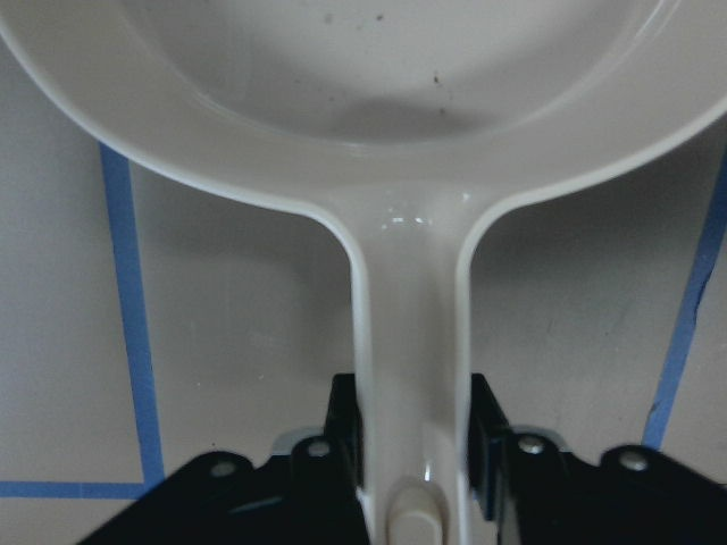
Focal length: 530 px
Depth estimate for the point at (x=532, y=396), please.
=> 242 mm.
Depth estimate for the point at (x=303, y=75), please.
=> 182 mm.
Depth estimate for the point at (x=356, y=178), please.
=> 173 mm.
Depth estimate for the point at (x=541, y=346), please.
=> 233 mm.
